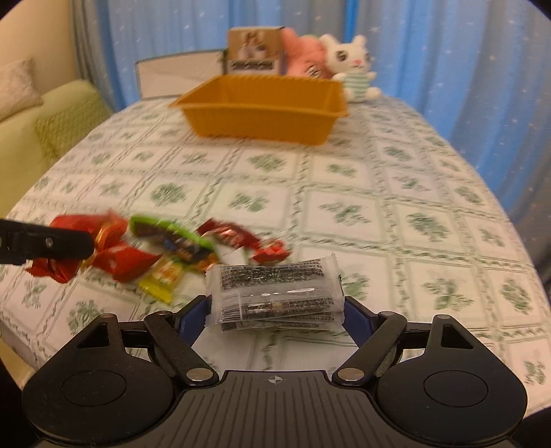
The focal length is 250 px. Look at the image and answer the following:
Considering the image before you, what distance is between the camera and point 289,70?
1.807ft

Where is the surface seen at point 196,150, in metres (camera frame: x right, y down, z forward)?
(-0.119, -0.134, 0.365)

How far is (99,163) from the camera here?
0.354 m

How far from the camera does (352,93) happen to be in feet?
1.696

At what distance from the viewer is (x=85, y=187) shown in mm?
306

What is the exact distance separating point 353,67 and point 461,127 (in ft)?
1.631

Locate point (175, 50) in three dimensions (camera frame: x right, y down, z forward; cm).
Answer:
(-43.3, -82.3, 84.4)

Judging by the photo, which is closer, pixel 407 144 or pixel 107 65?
pixel 407 144

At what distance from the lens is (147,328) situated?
79 millimetres

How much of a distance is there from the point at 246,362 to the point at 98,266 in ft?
0.508

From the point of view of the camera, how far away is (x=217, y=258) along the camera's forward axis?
0.196 m

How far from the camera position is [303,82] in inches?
17.62

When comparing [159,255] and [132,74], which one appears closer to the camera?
[159,255]

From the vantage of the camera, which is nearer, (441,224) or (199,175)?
(441,224)

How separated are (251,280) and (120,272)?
0.397 ft

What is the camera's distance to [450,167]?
35.5cm

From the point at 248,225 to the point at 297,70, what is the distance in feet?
1.645
